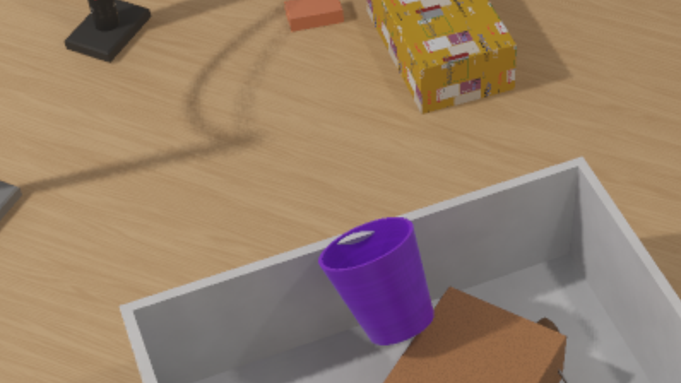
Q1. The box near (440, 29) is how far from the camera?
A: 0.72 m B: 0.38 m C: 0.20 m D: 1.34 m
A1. D

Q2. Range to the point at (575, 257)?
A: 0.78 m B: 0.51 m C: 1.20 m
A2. C

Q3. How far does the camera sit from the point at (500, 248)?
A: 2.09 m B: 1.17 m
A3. B

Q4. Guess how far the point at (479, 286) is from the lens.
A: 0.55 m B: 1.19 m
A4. B

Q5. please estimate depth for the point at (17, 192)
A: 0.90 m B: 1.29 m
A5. B

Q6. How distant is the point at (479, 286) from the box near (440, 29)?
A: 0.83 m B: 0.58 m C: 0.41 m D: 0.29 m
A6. D

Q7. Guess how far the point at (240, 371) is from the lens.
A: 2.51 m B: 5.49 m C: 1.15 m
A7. C

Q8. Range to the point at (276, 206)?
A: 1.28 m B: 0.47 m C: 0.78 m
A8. A

